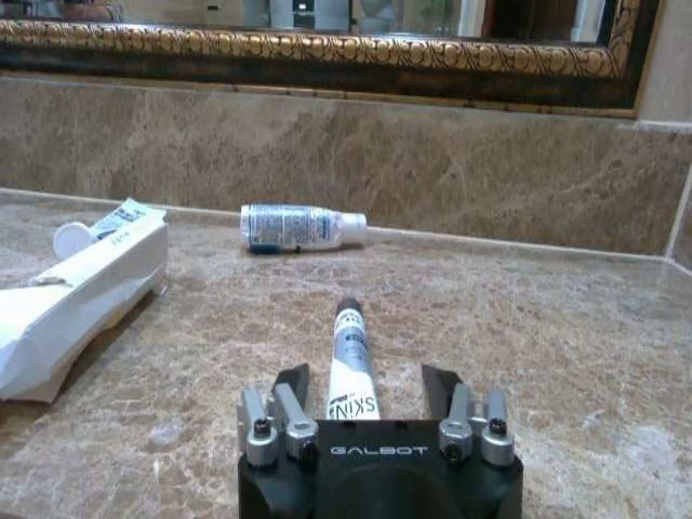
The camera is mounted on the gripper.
How long would the small white tube seen at (x=273, y=229) be if I held it up to a ruler? Reply in plain English. I'd put the small white tube seen at (x=273, y=229) at 5.6 inches.
How far is the small white tube seen at (x=273, y=229) from me, looking through this camera? Reply in plain English. 15.2 inches or so.
